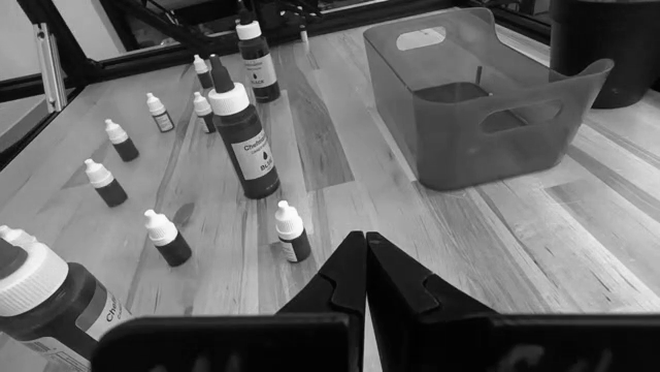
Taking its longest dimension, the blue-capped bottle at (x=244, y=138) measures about five inches.
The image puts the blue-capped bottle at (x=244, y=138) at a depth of ten inches.
